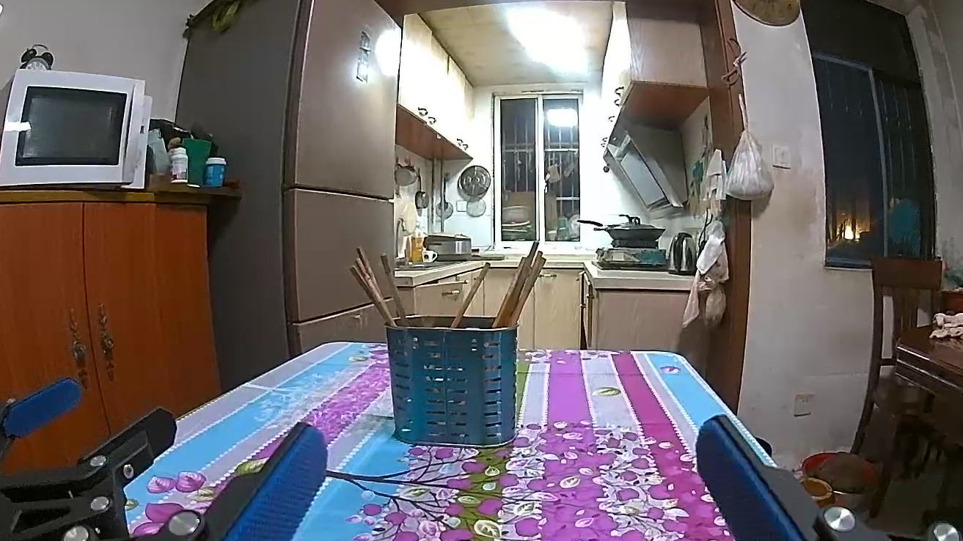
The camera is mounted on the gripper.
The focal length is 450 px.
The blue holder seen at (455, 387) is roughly 14.3cm across.
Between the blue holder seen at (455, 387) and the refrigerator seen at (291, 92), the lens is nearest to the blue holder.
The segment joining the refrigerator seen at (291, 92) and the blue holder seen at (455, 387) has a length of 97.6cm.
